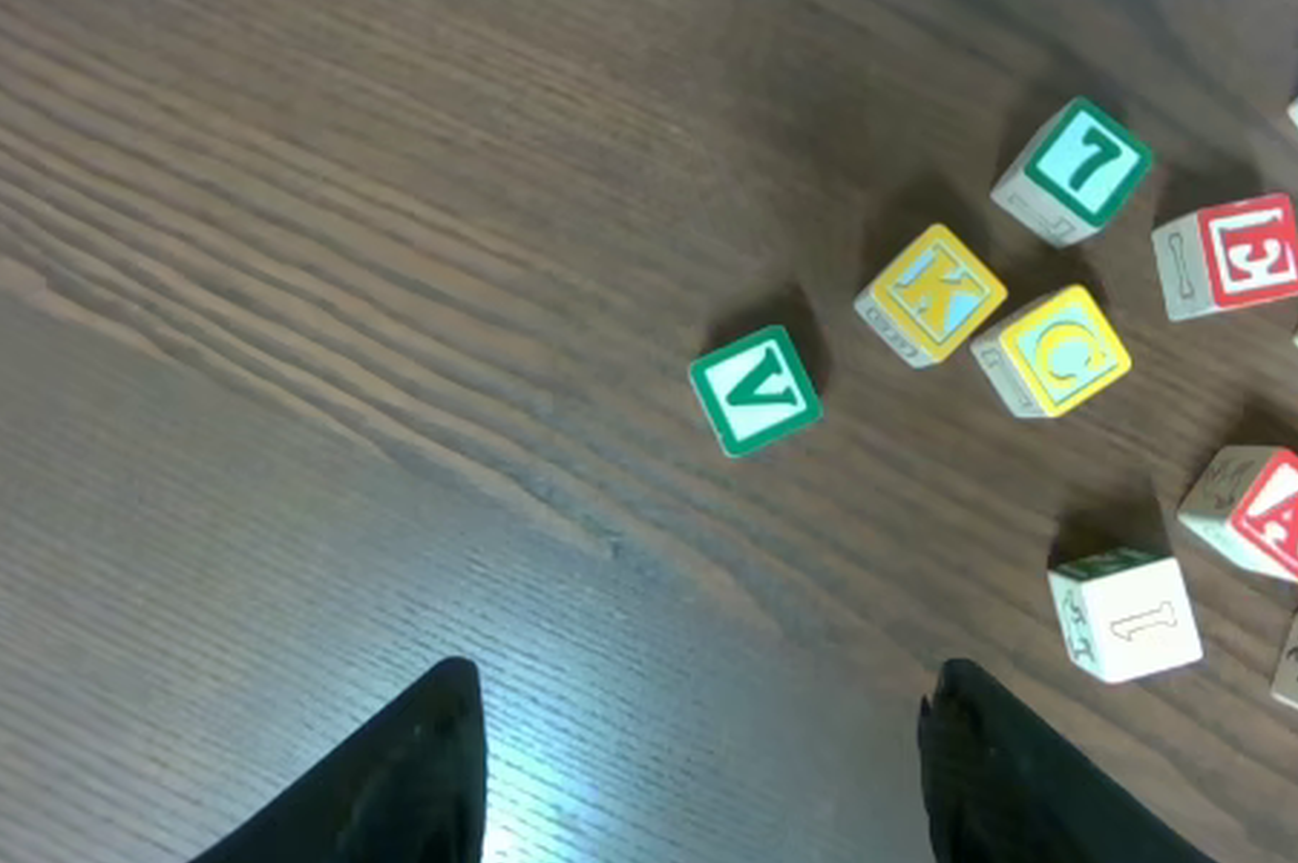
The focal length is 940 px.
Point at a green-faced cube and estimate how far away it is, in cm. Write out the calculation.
Location: (752, 381)
Edges: (732, 342), (777, 439)
Size in the image = √((777 − 732)² + (439 − 342)²) = 107 px
True size ≈ 3.1 cm
Distance from the camera = focal length × true size / size in the image = 940 × 3.1 / 107 = 27.2 cm
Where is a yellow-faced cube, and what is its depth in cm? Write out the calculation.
Location: (931, 297)
Edges: (888, 340), (971, 256)
Size in the image = √((971 − 888)² + (340 − 256)²) = 118 px
True size ≈ 3.4 cm
Distance from the camera = focal length × true size / size in the image = 940 × 3.4 / 118 = 27.1 cm
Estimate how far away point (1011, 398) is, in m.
0.290
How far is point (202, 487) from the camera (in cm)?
29.7
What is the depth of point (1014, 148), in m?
0.305
